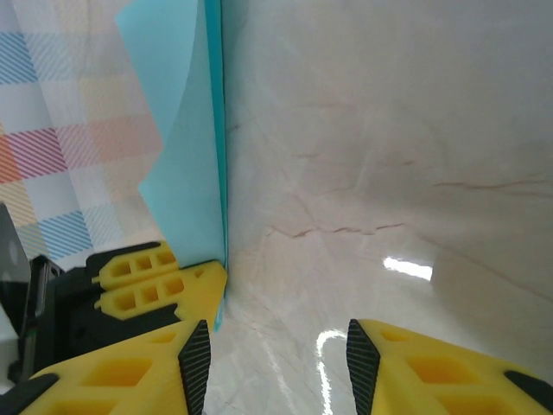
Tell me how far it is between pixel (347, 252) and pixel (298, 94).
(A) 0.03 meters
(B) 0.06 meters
B

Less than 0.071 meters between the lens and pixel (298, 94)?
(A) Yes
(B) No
B

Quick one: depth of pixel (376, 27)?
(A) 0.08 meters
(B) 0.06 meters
A

